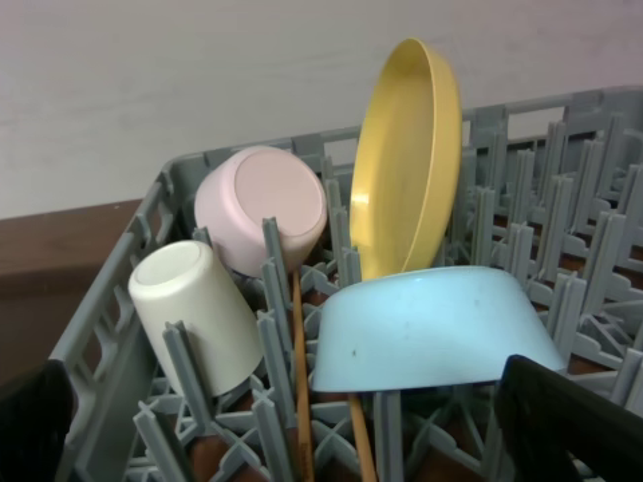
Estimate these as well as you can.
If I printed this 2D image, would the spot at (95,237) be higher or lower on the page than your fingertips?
The spot at (95,237) is higher in the 2D image.
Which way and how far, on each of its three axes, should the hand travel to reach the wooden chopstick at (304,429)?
In the tool frame, the wooden chopstick at (304,429) is offset from the fingertips by 0.016m right, 0.132m down and 0.110m forward.
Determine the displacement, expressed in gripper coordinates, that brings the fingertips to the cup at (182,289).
The hand-frame displacement from the fingertips to the cup at (182,289) is 0.055m left, 0.060m down and 0.144m forward.
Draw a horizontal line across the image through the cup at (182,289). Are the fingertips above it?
No.
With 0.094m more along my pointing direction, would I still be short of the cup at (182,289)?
yes
